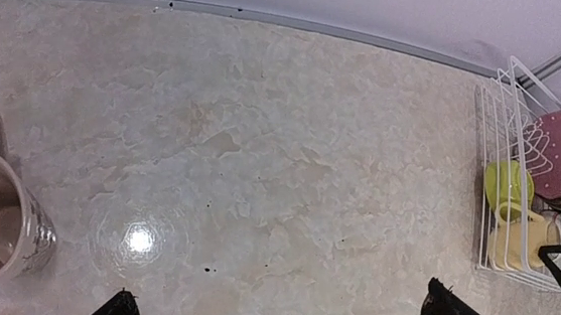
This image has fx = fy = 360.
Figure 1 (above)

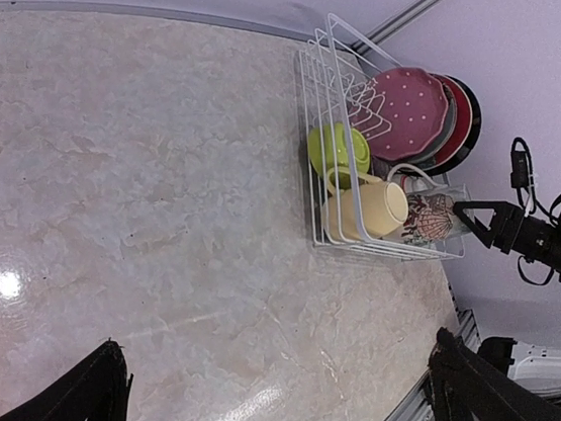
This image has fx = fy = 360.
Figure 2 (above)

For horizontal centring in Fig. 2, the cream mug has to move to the left.
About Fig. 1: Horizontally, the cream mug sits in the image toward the left.
